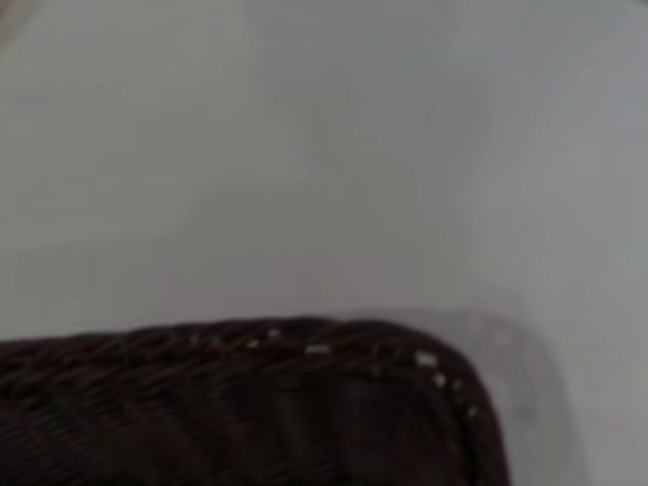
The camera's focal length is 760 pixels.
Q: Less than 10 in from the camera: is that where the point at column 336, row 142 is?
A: no
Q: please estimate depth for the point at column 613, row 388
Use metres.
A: 0.324 m
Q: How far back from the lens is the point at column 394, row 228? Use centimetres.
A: 36.8 cm
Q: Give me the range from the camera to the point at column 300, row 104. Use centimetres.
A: 40.1 cm
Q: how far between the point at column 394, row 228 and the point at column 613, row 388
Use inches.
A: 4.8 in
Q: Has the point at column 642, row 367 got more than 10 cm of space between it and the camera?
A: yes
